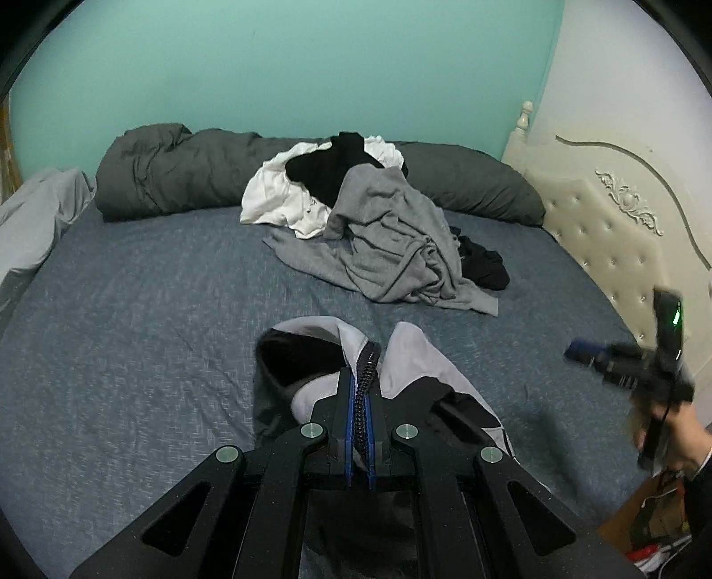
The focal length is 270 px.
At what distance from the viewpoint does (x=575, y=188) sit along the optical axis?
81.9 cm

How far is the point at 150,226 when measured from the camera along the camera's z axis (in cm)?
60.6

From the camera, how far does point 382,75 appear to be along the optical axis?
834 millimetres

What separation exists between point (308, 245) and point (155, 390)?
452 millimetres

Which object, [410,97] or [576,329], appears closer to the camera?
[576,329]

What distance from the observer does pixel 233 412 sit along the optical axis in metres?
0.364

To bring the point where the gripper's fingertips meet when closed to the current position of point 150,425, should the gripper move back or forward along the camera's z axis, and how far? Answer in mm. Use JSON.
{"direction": "forward", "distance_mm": 173}

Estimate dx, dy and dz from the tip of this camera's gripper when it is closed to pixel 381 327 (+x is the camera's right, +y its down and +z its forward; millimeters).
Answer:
(48, 14, 401)

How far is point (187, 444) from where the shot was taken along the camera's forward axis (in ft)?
1.003

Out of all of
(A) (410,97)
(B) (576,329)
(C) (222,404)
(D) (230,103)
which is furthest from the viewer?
(A) (410,97)

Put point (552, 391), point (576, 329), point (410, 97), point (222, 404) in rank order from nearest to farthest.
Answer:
point (222, 404)
point (552, 391)
point (576, 329)
point (410, 97)

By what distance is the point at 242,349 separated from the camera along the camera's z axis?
44.2cm

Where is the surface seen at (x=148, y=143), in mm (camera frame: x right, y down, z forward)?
(-658, -503, 575)

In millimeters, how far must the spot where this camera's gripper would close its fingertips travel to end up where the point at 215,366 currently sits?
369

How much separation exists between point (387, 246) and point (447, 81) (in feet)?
3.063

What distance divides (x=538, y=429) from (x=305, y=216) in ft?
2.415

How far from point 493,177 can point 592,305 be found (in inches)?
24.46

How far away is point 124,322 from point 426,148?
3.816 ft

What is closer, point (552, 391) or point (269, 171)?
point (552, 391)

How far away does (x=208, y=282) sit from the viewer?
20.64 inches

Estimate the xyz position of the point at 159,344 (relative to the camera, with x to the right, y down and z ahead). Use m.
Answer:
(-0.355, 0.076, 0.402)

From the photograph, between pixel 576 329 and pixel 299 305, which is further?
pixel 576 329

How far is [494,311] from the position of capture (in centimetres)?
61.3

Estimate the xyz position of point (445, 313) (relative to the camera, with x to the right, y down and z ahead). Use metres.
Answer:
(0.196, 0.024, 0.589)

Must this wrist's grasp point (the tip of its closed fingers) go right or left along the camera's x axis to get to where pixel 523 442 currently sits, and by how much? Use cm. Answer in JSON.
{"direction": "right", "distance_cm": 30.7}

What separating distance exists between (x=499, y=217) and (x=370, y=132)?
2.138 ft

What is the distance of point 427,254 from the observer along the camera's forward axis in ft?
1.858
